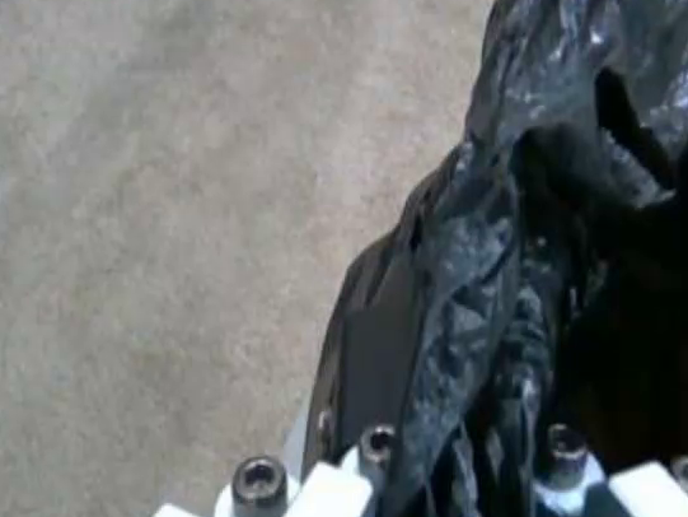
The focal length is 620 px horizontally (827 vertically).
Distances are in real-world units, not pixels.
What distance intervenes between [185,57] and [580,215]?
0.616 meters

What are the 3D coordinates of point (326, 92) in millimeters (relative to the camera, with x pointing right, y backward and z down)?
(-18, -694, -136)

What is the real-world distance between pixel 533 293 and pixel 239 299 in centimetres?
44.1

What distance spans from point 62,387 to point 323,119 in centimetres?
33.7

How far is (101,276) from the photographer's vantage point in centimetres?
50.1

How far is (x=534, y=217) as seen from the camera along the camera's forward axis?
3.99 inches

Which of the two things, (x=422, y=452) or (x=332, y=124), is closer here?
(x=422, y=452)

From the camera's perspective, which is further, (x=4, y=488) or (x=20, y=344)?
(x=20, y=344)

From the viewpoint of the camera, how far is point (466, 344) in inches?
3.72

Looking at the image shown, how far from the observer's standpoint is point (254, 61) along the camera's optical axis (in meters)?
0.691

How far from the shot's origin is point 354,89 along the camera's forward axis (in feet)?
2.330

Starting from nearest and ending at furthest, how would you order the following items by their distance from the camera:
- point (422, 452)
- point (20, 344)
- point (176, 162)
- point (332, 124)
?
point (422, 452), point (20, 344), point (176, 162), point (332, 124)

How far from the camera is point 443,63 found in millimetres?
784

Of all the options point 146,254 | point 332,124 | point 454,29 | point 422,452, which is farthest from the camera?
point 454,29

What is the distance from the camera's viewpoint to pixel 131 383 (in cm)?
46.0

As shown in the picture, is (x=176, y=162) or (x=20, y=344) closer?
(x=20, y=344)

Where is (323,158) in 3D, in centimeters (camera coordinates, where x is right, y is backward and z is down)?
(-2.0, -64.0, -7.6)

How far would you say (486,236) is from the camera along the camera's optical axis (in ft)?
0.326

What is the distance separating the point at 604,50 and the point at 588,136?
10 millimetres

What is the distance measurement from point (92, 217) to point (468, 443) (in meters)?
0.495

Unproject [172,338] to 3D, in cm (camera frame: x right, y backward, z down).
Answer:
(-13.2, -48.8, 4.6)

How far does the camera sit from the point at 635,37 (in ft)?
0.315
